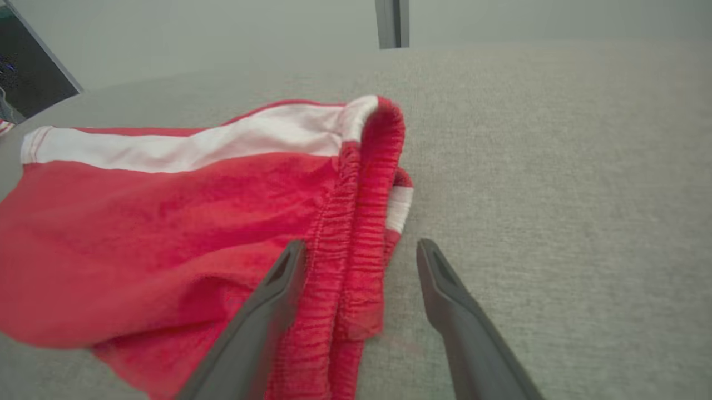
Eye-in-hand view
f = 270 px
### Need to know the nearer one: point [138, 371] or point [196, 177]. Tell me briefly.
Point [138, 371] is closer.

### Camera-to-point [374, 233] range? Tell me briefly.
I'd estimate 0.113 m.

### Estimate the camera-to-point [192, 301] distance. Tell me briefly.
It's about 0.109 m away.

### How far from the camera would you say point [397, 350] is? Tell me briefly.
It's roughly 0.102 m from the lens.

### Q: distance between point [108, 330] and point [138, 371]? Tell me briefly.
I'd say 0.021 m.

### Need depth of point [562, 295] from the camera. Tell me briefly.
0.103 m or so.

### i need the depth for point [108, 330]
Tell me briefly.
That's 0.108 m.

